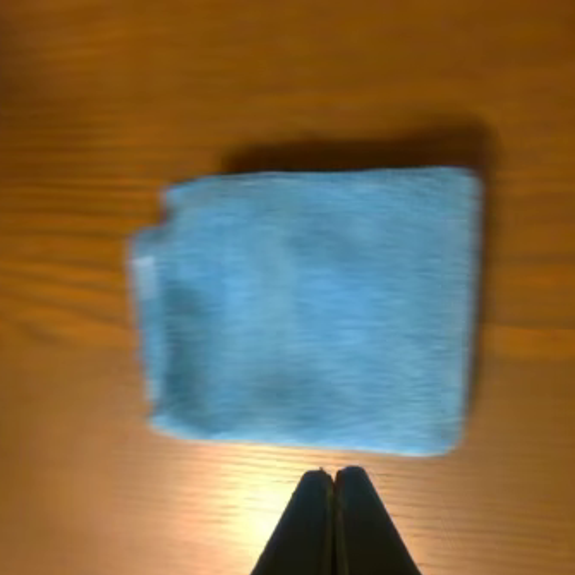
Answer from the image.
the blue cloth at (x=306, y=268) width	5.9 in
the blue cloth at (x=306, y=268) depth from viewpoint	9.4 in
